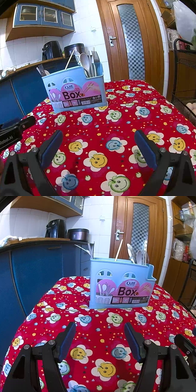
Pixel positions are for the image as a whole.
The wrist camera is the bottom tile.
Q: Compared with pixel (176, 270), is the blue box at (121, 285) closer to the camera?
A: Yes.
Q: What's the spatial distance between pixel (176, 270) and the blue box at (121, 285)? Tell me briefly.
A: Going straight from pixel (176, 270) to the blue box at (121, 285) covers 43.9 inches.
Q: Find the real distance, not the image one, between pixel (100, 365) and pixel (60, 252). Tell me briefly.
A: Between pixel (100, 365) and pixel (60, 252), the distance is 31.1 inches.
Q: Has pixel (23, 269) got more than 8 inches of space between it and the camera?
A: Yes.
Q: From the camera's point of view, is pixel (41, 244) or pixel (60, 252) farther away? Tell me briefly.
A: Out of pixel (60, 252) and pixel (41, 244), the one further from the camera is pixel (60, 252).
